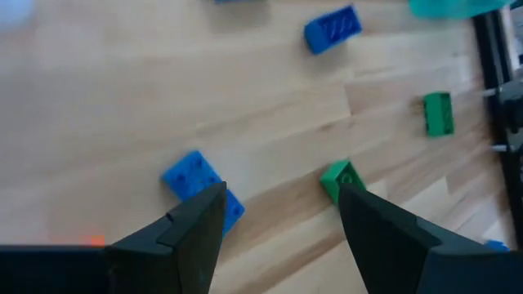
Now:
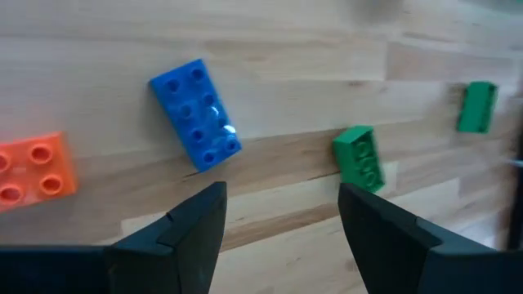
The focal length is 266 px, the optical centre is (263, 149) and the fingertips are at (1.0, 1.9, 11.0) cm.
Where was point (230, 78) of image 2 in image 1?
[223, 155]
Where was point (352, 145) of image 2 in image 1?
[337, 180]
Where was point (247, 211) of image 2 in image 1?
[263, 259]
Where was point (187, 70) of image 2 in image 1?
[190, 162]
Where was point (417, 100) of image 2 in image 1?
[383, 122]
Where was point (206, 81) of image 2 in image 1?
[206, 166]
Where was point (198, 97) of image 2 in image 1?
[201, 180]
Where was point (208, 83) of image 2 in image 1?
[208, 168]
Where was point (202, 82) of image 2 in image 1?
[203, 168]
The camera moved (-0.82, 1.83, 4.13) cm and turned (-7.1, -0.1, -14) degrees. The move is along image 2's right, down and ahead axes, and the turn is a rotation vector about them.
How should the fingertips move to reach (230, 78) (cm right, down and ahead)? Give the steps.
Same point in image 1: (223, 155)
Lens distortion: small
Corrected for the turn = (223, 155) rotated by (7.1, 0.1, 14) degrees = (227, 112)
Parallax in y = 112 − 78 = 34 px
Pixels from centre = 112 − 149 = -37 px
Depth = (focal length × move down − pixels from centre × move ahead) / parallax = (266 × 1.83 − (-37) × 4.13) / 34 = (486.78 − (-152.81)) / 34 = 639.59 / 34 = 18.8 cm
Right of the camera = (x − centre x) × depth / focal length = (230 − 263) × 18.8 / 266 = -2.3 cm
Down from the camera = (y − centre y) × depth / focal length = (78 − 149) × 18.8 / 266 = -5.0 cm
Offset = (right, down, depth) − fingertips = (-2.3, -5.0, 18.8) − (1.0, 1.9, 11.0) = (-3.3, -6.9, 7.8) cm
Between the fingers? no
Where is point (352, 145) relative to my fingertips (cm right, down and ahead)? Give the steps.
Same point in image 1: (337, 180)
Lens distortion: small
Corrected for the turn = (337, 180) rotated by (7.1, 0.1, 14) degrees = (331, 164)
Parallax in x = 331 − 352 = -21 px
Pixels from centre = 331 − 263 = 68 px
Depth = (focal length × move right − pixels from centre × move ahead) / parallax = (266 × (-0.82) − 68 × 4.13) / (-21) = (-218.12 − 280.84) / (-21) = -498.96 / (-21) = 23.8 cm
Right of the camera = (x − centre x) × depth / focal length = (352 − 263) × 23.8 / 266 = 8.0 cm
Down from the camera = (y − centre y) × depth / focal length = (145 − 149) × 23.8 / 266 = -0.4 cm
Offset = (right, down, depth) − fingertips = (8.0, -0.4, 23.8) − (1.0, 1.9, 11.0) = (7.0, -2.3, 12.8) cm
Between the fingers? no
